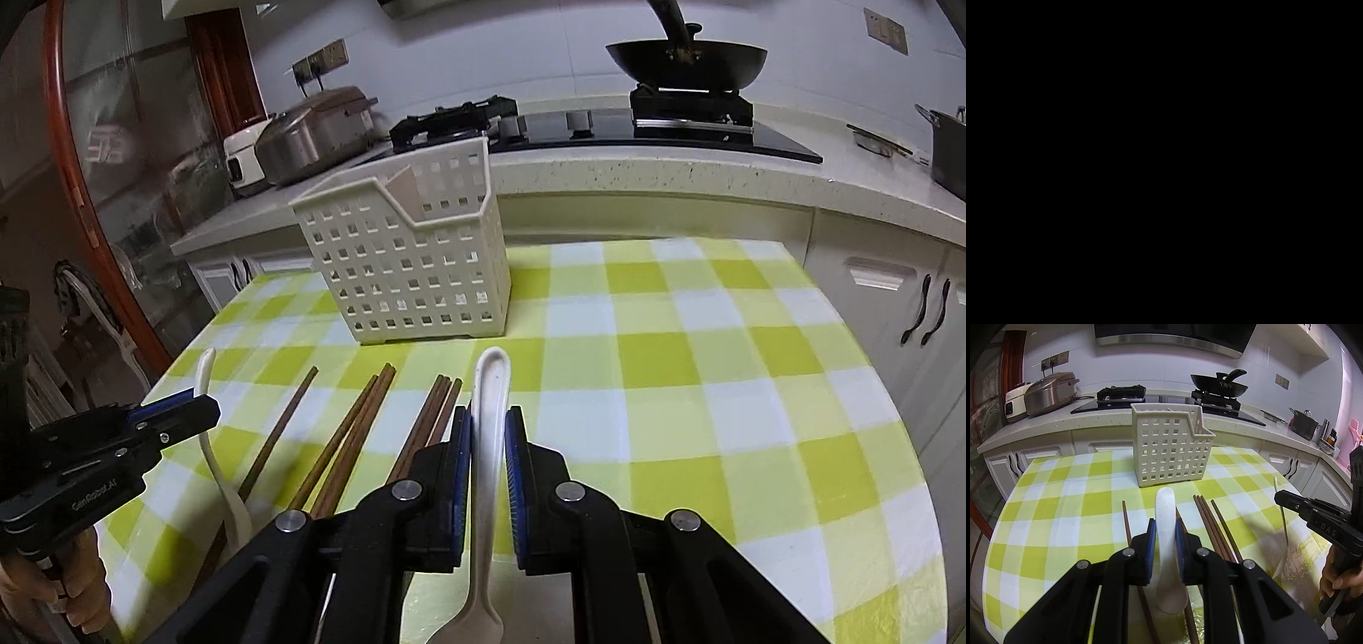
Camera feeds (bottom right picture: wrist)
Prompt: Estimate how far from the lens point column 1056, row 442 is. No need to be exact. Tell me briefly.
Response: Point column 1056, row 442 sits 17 inches from the camera.

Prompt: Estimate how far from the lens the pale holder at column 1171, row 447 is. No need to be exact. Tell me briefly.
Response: The pale holder at column 1171, row 447 sits 10 inches from the camera.

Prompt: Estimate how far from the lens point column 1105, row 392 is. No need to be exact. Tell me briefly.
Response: Point column 1105, row 392 sits 21 inches from the camera.

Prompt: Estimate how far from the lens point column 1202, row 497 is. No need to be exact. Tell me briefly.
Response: Point column 1202, row 497 sits 11 inches from the camera.

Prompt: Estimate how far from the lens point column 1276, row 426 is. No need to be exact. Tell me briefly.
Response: Point column 1276, row 426 sits 25 inches from the camera.

